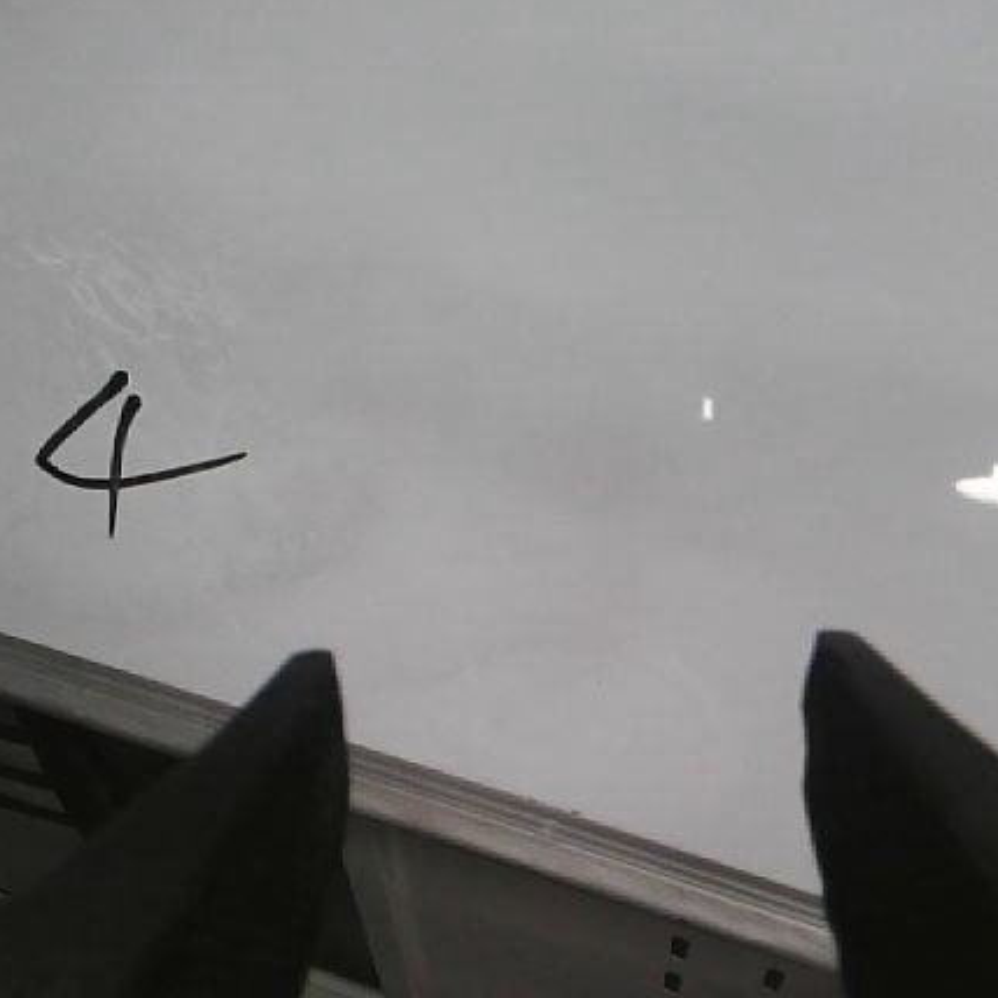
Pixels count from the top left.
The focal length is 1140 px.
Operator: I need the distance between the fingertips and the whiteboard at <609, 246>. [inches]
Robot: 8.6 in
